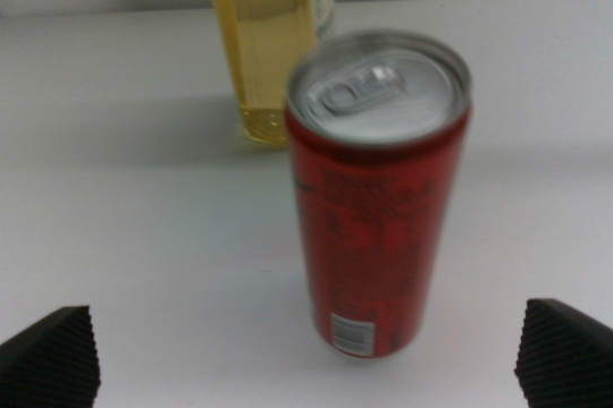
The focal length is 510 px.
Input: Report the yellow-liquid bottle's offset above or below the gripper's aim line in the gripper's own frame.
A. 6.7 cm up B. 6.7 cm down
Output: A. 6.7 cm up
Input: Follow the gripper's pointing line: does it get within 2 cm of the can at (378, 108)?
A. Yes B. No
Output: B. No
Input: Please estimate how far the can at (378, 108) lies ahead of the gripper tips along its pointing axis.
A. 6.1 cm B. 4.3 cm
Output: B. 4.3 cm
Input: From where this photo was taken, how far away is the yellow-liquid bottle?
A. 14.4 cm B. 52.3 cm C. 27.4 cm
Output: C. 27.4 cm
Input: Whether the yellow-liquid bottle is to the gripper's right.
A. No B. Yes
Output: A. No
